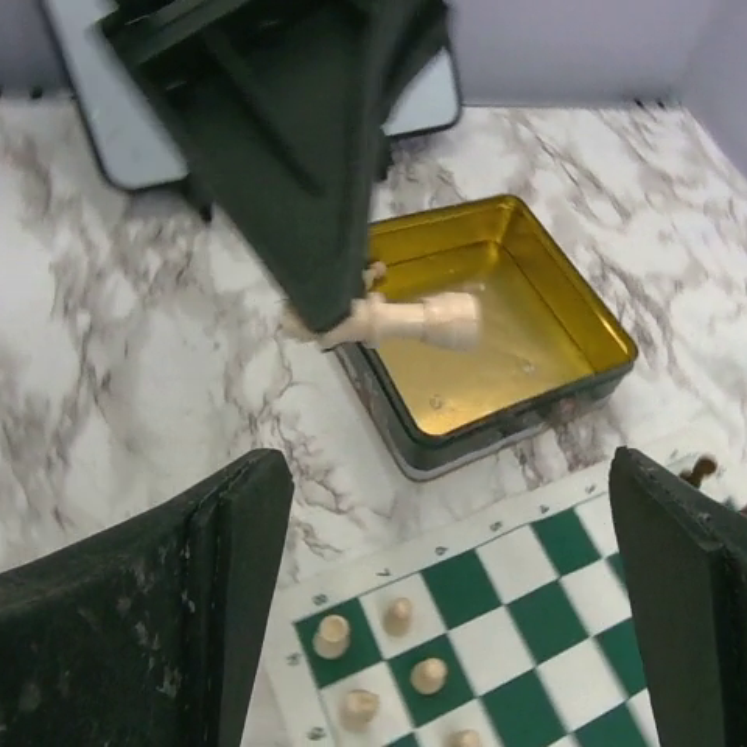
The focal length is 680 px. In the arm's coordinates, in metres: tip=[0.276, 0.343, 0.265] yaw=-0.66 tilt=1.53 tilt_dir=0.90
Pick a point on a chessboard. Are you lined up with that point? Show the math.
Chessboard: at (455, 645)
Where the gripper would land, going straight down: (351, 698)
Error right in the image ~ 0.054 m
Error up in the image ~ 0.033 m
Image right, in the arm's axes = (cos(yaw), sin(yaw)) = (cos(-0.66), sin(-0.66)) = (0.790, -0.613)
Image up, in the arm's axes = (-sin(yaw), cos(yaw)) = (0.613, 0.790)
Move = error right * image right + error up * image up = 0.054 * (0.790, -0.613) + 0.033 * (0.613, 0.790) = (0.063, -0.007) m
Target = tip + move = (0.276, 0.343) + (0.063, -0.007) = (0.339, 0.336) m
Length of the move = sqrt(0.063**2 + (-0.007)**2) = 0.063 m
Lined up (within 0.02 m)? 0.063 >= 0.02, so no
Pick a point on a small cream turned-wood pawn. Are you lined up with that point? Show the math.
Small cream turned-wood pawn: at (332, 638)
Where the gripper would land, going straight down: (351, 698)
Error right in the image ~ -0.012 m
Error up in the image ~ 0.029 m
Image right, in the arm's axes = (cos(yaw), sin(yaw)) = (cos(-0.66), sin(-0.66)) = (0.790, -0.613)
Image up, in the arm's axes = (-sin(yaw), cos(yaw)) = (0.613, 0.790)
Move = error right * image right + error up * image up = -0.012 * (0.790, -0.613) + 0.029 * (0.613, 0.790) = (0.008, 0.030) m
Target = tip + move = (0.276, 0.343) + (0.008, 0.030) = (0.284, 0.373) m
Length of the move = sqrt(0.008**2 + 0.030**2) = 0.031 m
Lined up (within 0.02 m)? 0.031 >= 0.02, so no
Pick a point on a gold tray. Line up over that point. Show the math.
Gold tray: at (473, 248)
Where the gripper would land, going straight down: (351, 698)
Error right in the image ~ 0.063 m
Error up in the image ~ 0.338 m
Image right, in the arm's axes = (cos(yaw), sin(yaw)) = (cos(-0.66), sin(-0.66)) = (0.790, -0.613)
Image up, in the arm's axes = (-sin(yaw), cos(yaw)) = (0.613, 0.790)
Move = error right * image right + error up * image up = 0.063 * (0.790, -0.613) + 0.338 * (0.613, 0.790) = (0.257, 0.228) m
Target = tip + move = (0.276, 0.343) + (0.257, 0.228) = (0.533, 0.571) m
Length of the move = sqrt(0.257**2 + 0.228**2) = 0.344 m
Lined up to begin with (within 0.02 m)? 0.344 >= 0.02, so no
